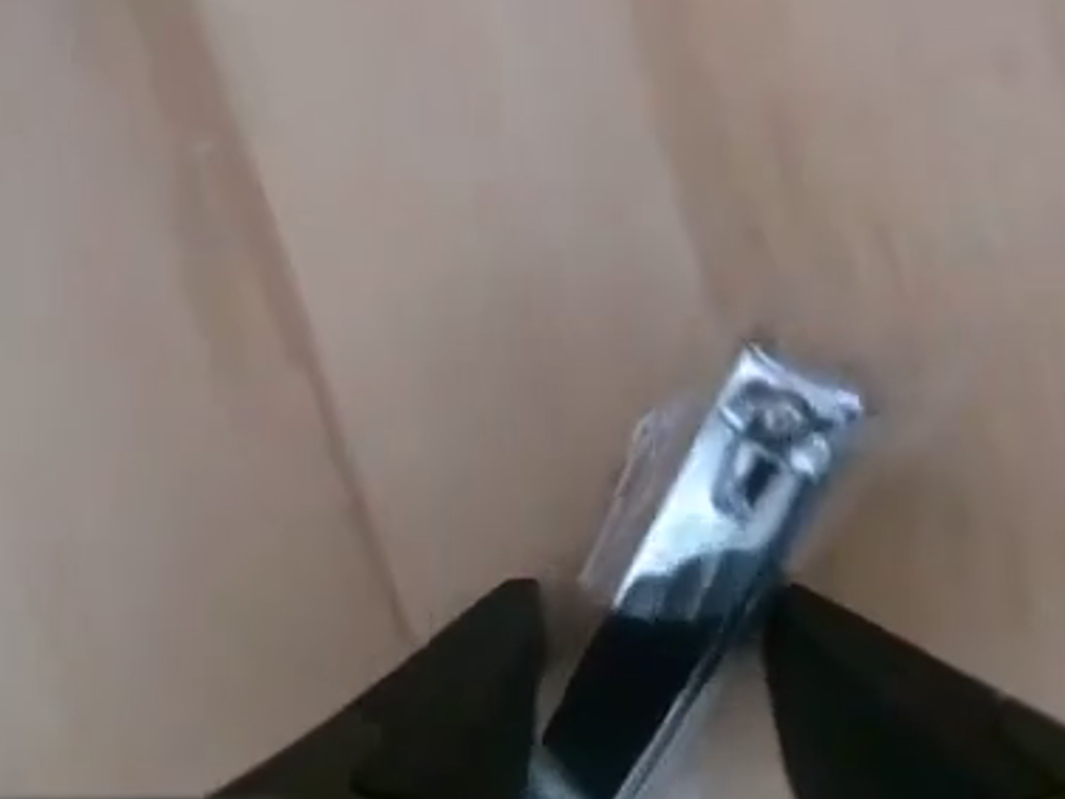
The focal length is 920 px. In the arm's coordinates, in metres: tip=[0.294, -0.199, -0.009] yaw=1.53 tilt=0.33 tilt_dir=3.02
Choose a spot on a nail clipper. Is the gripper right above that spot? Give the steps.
Nail clipper: pixel (693, 566)
Where the gripper would land: (656, 630)
Error right in the image ≈ 0.003 m
Error up in the image ≈ 0.009 m
Image right, in the arm's axes = (cos(yaw), sin(yaw)) = (cos(1.53), sin(1.53)) = (0.041, 0.999)
Image up, in the arm's axes = (-sin(yaw), cos(yaw)) = (-0.999, 0.041)
Move = error right * image right + error up * image up = 0.003 * (0.041, 0.999) + 0.009 * (-0.999, 0.041) = (-0.009, 0.003) m
New position = tip + move = (0.294, -0.199) + (-0.009, 0.003) = (0.285, -0.196) m
Length of the move = sqrt((-0.009)^2 + 0.003^2) = 0.009 m
Lined up (within 0.02 m)? 0.009 < 0.02, so yes
